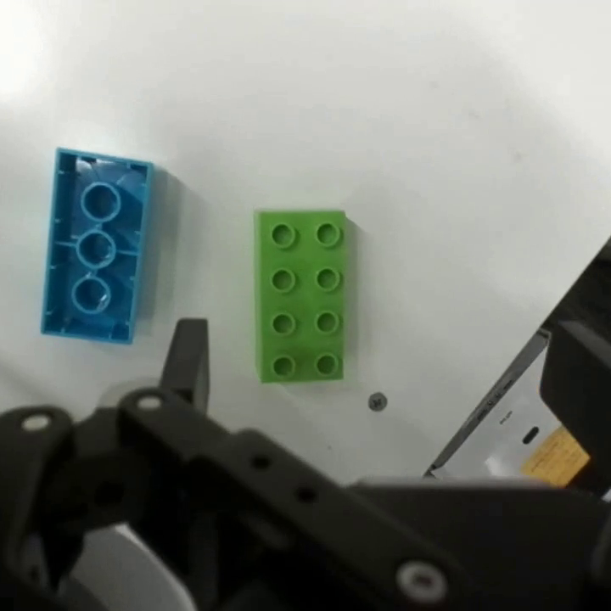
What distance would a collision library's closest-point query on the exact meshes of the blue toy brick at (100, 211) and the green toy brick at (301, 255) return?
1.5 in

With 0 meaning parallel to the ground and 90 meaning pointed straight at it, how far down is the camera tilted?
75°

